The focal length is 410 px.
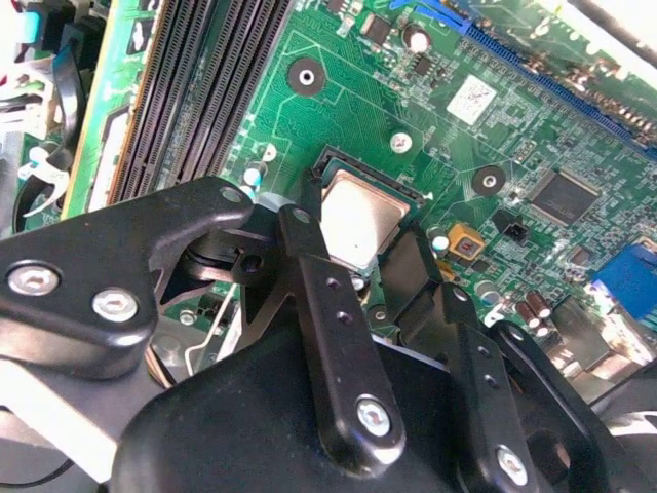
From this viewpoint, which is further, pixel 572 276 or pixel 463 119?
pixel 572 276

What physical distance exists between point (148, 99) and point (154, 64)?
0.45 inches

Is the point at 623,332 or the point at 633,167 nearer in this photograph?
the point at 633,167

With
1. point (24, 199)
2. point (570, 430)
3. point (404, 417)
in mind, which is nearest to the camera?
point (404, 417)

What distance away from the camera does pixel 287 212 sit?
111 millimetres

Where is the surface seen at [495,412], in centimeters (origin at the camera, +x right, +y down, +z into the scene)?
(3.3, 3.3, 7.9)

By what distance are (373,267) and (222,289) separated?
0.067m

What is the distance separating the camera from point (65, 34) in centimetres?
10.7

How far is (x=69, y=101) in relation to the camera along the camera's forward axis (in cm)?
10.2

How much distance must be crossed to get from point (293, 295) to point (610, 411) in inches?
4.82

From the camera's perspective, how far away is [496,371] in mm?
91

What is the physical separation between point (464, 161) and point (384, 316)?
0.078 meters

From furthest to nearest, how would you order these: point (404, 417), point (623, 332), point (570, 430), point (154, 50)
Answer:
point (623, 332) > point (154, 50) > point (570, 430) > point (404, 417)

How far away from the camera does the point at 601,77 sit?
0.256ft

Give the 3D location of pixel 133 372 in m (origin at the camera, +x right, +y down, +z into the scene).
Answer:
(-0.031, 0.021, 0.065)

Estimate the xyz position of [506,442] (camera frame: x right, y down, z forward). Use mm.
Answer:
(33, 36, 73)

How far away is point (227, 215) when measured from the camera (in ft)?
0.325

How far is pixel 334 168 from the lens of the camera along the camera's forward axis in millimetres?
144

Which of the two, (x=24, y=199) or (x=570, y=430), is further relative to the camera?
(x=24, y=199)

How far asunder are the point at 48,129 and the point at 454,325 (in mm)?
129

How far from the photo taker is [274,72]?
131 mm

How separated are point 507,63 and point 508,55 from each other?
0.039 feet

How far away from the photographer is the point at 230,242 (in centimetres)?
10.4
